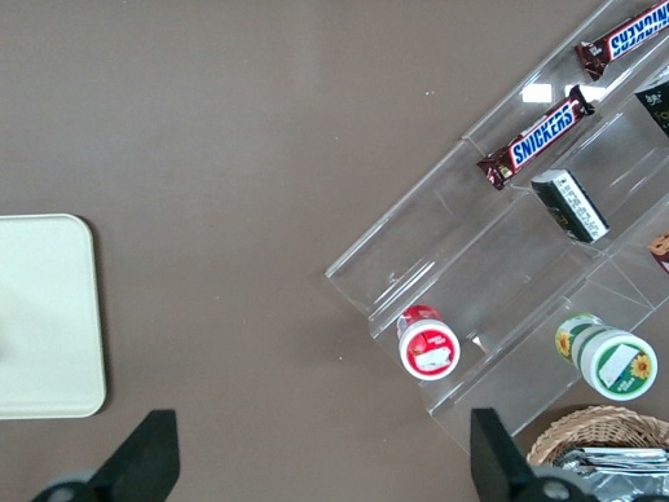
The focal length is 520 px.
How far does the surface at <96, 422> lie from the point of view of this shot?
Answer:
~66.6 cm
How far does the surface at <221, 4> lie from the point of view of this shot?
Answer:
~58.4 cm
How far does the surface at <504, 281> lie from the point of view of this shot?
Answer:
~60.2 cm
